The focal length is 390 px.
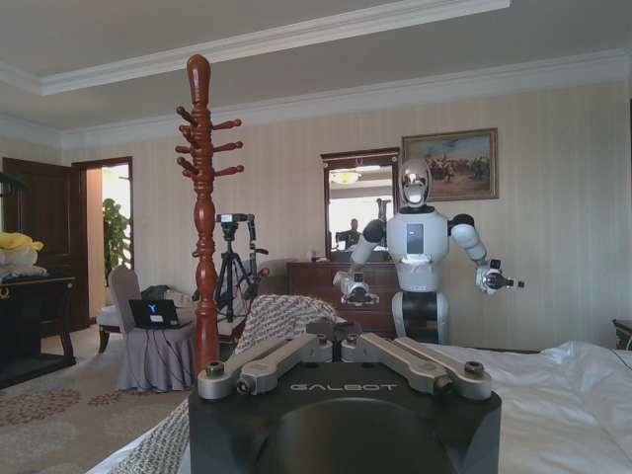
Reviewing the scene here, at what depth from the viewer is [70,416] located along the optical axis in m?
2.397

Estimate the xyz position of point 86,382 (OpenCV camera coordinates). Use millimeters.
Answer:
(-1730, 1097, 2953)

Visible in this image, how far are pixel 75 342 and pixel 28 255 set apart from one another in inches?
55.83

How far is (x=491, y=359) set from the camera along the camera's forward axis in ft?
4.805

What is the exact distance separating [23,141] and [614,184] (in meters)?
5.900

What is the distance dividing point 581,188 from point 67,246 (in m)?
5.386

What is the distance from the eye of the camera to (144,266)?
4.469 meters

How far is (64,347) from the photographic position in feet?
11.031

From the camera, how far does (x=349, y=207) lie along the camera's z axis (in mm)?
3658

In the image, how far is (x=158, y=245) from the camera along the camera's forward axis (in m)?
4.408

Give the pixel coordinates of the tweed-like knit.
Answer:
[281, 316]

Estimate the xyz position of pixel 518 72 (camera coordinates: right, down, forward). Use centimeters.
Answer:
(175.0, -141.5, 323.6)

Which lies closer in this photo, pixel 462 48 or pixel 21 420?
pixel 21 420

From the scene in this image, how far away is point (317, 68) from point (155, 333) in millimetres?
2450

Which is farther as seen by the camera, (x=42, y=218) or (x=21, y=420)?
(x=42, y=218)

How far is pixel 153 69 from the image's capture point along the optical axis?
317.4 centimetres

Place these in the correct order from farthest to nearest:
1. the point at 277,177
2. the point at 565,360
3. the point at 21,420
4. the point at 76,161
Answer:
the point at 76,161 > the point at 277,177 > the point at 21,420 > the point at 565,360

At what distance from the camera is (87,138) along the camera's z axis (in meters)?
4.743
